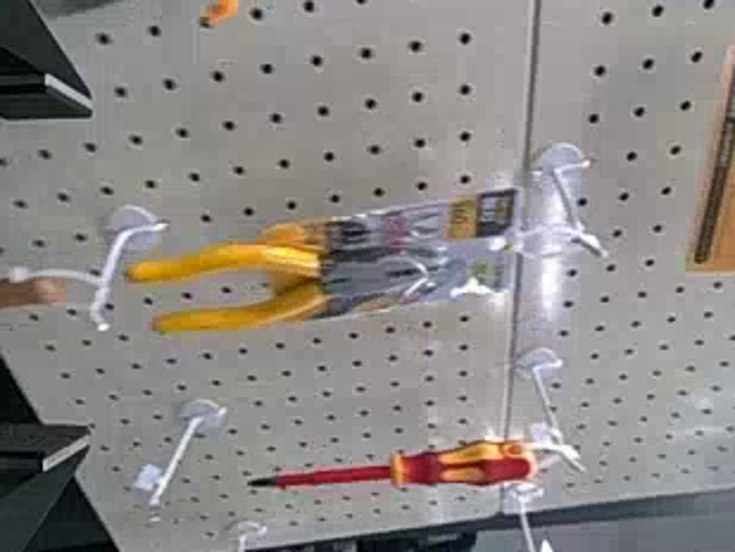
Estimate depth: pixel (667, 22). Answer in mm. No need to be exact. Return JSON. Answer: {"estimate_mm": 312}
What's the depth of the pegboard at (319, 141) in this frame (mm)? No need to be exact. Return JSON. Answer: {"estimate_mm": 323}
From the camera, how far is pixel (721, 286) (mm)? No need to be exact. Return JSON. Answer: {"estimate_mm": 423}
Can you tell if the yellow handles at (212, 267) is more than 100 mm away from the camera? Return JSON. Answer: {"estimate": true}
